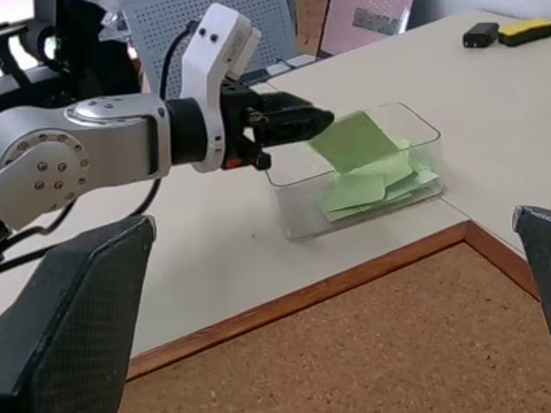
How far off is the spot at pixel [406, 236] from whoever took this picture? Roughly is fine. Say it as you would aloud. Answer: Forty centimetres
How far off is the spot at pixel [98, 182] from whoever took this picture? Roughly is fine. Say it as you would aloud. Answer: Thirty-four centimetres
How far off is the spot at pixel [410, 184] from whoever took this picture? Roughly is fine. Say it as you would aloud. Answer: Forty-four centimetres
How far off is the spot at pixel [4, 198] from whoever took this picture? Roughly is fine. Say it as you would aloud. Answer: Thirty-one centimetres
